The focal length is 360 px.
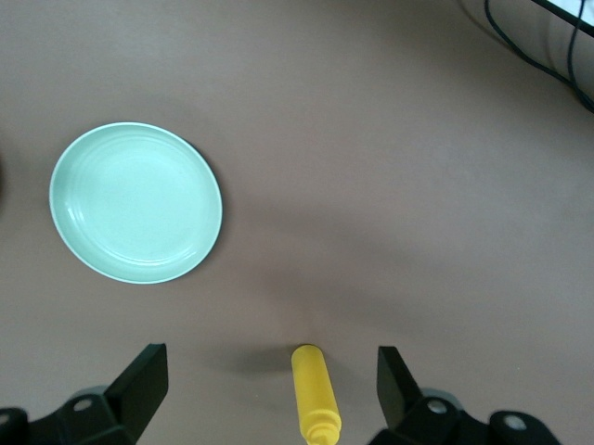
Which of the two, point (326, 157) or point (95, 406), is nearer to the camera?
point (95, 406)

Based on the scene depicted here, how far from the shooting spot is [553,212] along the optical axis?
51.8 centimetres

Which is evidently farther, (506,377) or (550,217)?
(506,377)

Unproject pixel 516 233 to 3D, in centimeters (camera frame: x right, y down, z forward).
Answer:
(31.7, 1.3, 52.0)

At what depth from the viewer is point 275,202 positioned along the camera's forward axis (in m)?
0.473

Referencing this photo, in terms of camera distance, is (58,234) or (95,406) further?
(58,234)

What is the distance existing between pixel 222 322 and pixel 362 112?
13.53 inches

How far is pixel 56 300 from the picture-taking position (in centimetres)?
47.8

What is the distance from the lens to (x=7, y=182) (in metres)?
0.434

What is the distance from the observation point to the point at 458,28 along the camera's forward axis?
0.439 meters

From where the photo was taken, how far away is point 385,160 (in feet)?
1.552

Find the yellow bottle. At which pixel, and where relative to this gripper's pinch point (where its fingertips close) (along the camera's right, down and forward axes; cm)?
[316, 394], offset (3.1, 14.6, 26.8)

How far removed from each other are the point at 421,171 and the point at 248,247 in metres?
0.255

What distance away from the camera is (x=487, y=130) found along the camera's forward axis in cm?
47.6

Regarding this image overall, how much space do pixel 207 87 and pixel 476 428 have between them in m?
0.427

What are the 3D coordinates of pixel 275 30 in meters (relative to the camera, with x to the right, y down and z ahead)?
(-0.028, -0.228, 0.420)

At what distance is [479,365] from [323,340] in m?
0.263

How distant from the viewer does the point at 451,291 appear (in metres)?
0.534
